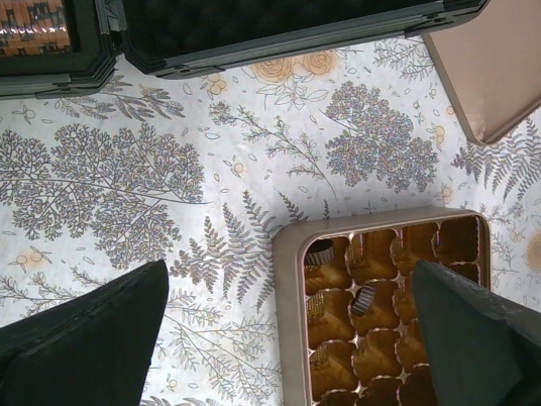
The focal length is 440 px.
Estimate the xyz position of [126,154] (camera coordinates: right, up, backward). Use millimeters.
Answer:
(-104, 35, -324)

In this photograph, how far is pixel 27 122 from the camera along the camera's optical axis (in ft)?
0.99

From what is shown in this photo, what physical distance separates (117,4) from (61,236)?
0.16m

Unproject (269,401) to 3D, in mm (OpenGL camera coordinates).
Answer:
(0, -173, -372)

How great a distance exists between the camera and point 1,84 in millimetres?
253

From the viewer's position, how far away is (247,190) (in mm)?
354

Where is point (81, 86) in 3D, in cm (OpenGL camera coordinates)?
(-11.4, 7.1, -27.3)

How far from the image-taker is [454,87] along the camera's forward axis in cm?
41.2

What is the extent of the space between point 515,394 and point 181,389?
12.37 inches

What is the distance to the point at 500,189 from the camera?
0.44 metres

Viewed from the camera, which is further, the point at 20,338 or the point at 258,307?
the point at 258,307

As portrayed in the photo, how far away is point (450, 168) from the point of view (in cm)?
41.9

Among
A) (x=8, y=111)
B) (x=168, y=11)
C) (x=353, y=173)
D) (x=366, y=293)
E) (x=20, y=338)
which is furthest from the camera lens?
(x=353, y=173)

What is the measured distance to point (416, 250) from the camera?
370 mm

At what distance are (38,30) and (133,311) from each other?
196 mm

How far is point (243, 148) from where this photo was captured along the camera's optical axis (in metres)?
0.35

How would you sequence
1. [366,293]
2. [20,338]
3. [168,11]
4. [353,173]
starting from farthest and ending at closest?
[353,173] → [366,293] → [168,11] → [20,338]

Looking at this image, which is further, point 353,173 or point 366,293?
point 353,173

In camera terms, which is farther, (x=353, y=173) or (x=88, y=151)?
(x=353, y=173)

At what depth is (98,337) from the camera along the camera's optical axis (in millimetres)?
98

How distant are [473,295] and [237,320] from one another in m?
0.28

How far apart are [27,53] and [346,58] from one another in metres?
0.24

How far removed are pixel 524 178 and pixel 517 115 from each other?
68 millimetres
